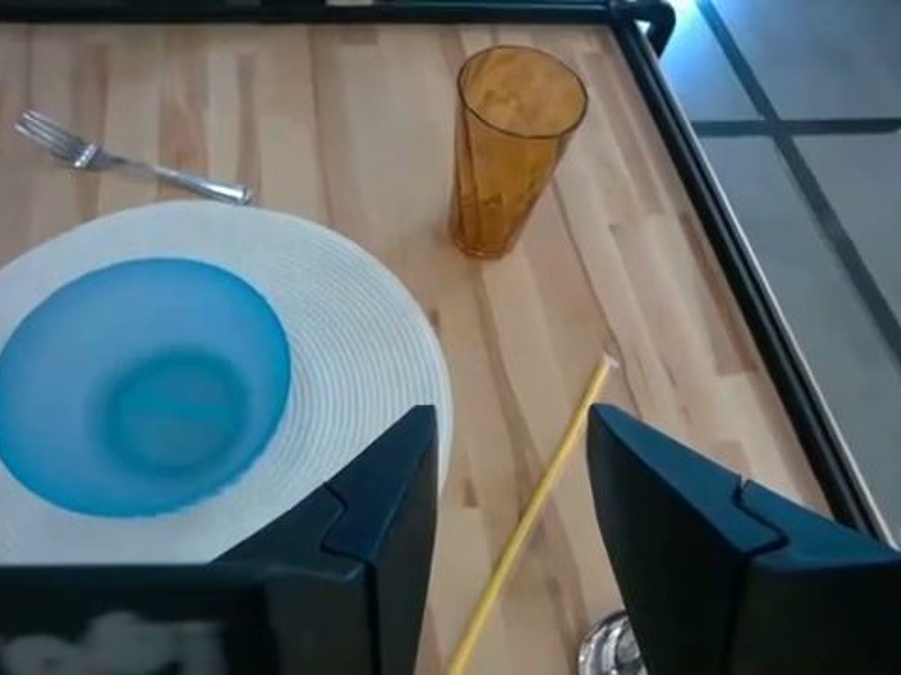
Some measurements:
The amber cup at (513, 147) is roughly 0.077 meters across.
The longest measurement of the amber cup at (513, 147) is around 0.147 meters.
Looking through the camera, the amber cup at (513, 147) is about 0.405 meters away.
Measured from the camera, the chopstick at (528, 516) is 0.435 meters away.
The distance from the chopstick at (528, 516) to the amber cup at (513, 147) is 0.256 meters.
